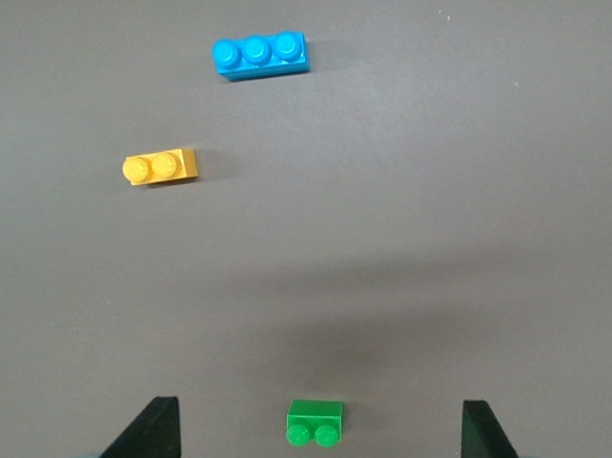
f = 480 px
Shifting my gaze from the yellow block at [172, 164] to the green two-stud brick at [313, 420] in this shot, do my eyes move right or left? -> right
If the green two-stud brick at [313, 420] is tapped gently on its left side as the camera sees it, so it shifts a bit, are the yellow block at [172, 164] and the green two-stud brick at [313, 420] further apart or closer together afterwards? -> further apart
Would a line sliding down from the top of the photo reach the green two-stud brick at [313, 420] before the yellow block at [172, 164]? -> no
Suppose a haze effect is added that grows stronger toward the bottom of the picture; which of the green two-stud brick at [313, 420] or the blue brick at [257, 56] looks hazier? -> the green two-stud brick
